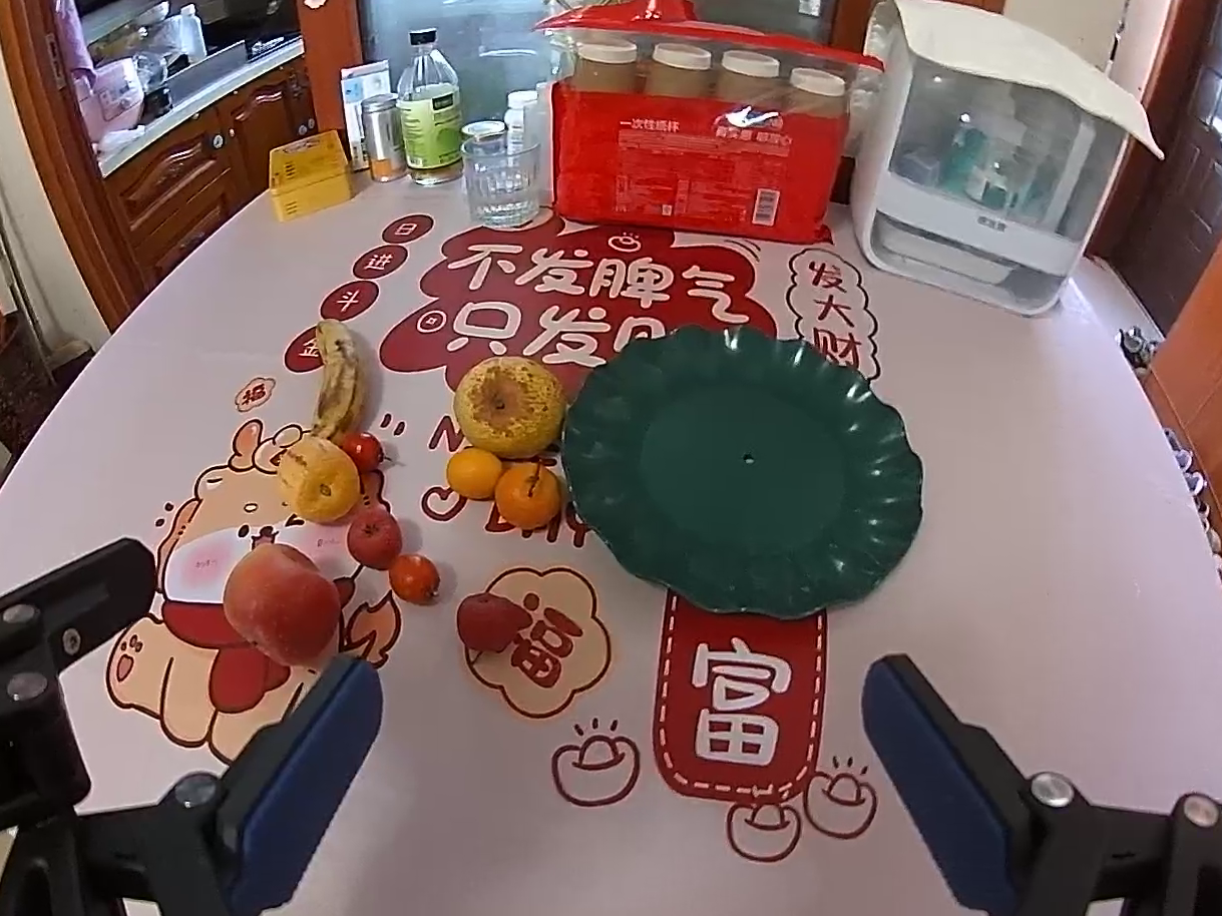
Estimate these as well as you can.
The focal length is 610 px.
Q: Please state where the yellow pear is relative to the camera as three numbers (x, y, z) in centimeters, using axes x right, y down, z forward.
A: (-6.8, -4.9, 37.1)
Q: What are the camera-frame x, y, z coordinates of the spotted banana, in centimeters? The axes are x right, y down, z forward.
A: (-20.1, -7.4, 40.1)
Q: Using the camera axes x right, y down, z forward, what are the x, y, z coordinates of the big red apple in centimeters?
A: (-17.3, 6.2, 27.5)
